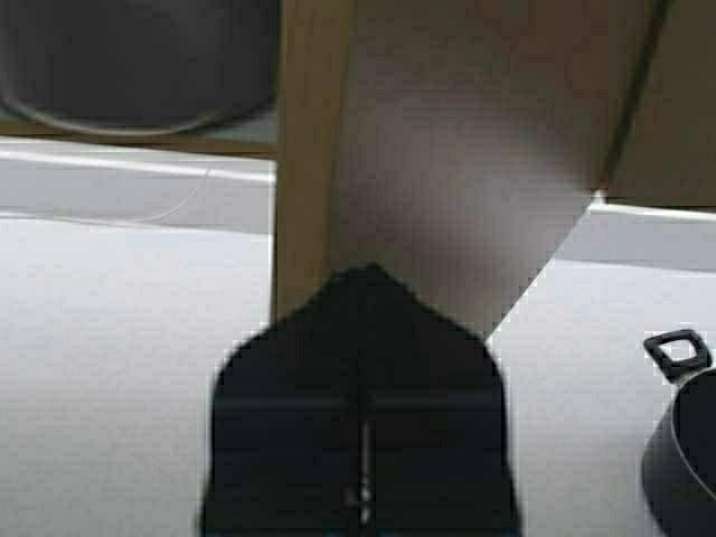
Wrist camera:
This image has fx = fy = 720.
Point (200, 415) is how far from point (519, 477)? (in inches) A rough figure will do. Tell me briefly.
Point (200, 415) lies at a distance from point (519, 477) of about 13 inches.

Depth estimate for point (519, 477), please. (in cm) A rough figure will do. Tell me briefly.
Point (519, 477) appears at a camera distance of 71 centimeters.

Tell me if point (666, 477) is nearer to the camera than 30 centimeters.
No.

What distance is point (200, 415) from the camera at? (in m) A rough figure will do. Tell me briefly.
In camera coordinates, point (200, 415) has a depth of 0.73 meters.

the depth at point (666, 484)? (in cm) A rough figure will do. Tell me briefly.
The estimated depth of point (666, 484) from the camera is 67 centimeters.

